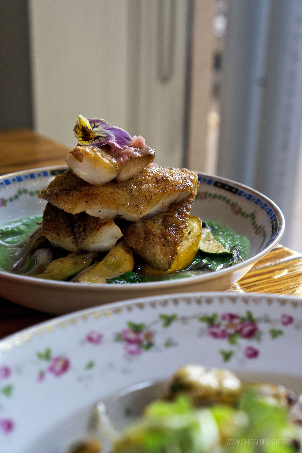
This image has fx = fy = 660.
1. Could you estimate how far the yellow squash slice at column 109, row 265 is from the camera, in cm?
The camera is 41.7 centimeters from the yellow squash slice at column 109, row 265.
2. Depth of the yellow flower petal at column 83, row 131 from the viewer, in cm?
43.7 centimeters.
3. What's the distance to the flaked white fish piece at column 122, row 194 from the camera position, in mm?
425 millimeters from the camera.
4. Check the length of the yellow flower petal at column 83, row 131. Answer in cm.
Roughly 2.0 centimeters.
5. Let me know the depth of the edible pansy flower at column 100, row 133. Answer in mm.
440 millimeters from the camera.
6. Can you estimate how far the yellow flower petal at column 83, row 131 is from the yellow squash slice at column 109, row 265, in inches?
My estimate is 3.6 inches.
